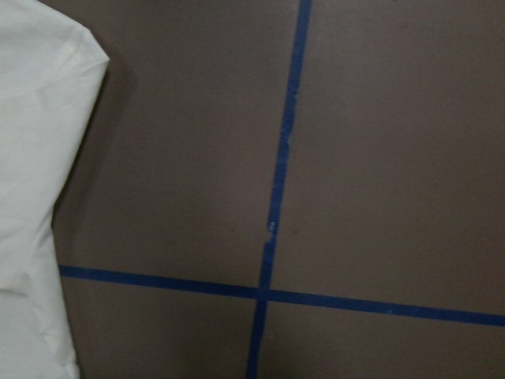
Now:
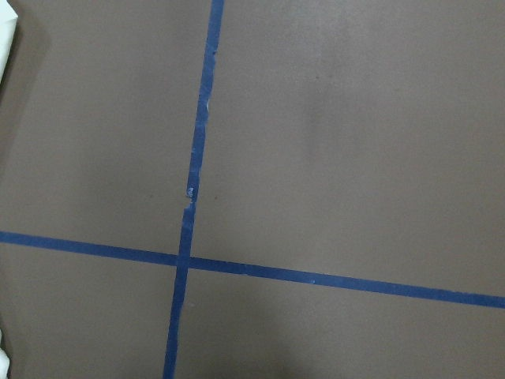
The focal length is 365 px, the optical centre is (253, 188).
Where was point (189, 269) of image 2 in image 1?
[269, 302]
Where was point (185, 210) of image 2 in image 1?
[266, 243]
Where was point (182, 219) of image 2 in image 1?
[263, 252]
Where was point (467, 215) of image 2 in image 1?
out of view
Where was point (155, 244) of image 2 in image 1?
[235, 277]
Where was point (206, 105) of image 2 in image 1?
[287, 142]
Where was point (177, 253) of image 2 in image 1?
[257, 286]
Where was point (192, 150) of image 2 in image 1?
[273, 185]
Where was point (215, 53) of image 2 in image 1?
[296, 92]
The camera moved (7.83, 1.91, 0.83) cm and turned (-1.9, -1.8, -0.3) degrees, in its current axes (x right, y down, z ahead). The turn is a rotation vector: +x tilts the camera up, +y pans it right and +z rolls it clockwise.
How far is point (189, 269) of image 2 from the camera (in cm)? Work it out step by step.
Same point in image 1: (269, 302)
Lens distortion: small
Corrected for the turn = (269, 302) rotated by (1.9, 1.8, 0.3) degrees = (280, 289)
Disparity in x = 280 - 189 = 91 px
Pixels from centre = 280 - 253 = 27 px
Depth = (focal length × move right - pixels from centre × move ahead) / disparity = (365 × 7.83 - 27 × 0.83) / 91 = (2857.95 - 22.41) / 91 = 2835.54 / 91 = 31.2 cm
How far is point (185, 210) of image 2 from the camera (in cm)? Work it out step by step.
Same point in image 1: (266, 243)
Lens distortion: small
Corrected for the turn = (266, 243) rotated by (1.9, 1.8, 0.3) degrees = (277, 231)
Disparity in x = 277 - 185 = 92 px
Pixels from centre = 277 - 253 = 24 px
Depth = (focal length × move right - pixels from centre × move ahead) / disparity = (365 × 7.83 - 24 × 0.83) / 92 = (2857.95 - 19.92) / 92 = 2838.03 / 92 = 30.8 cm
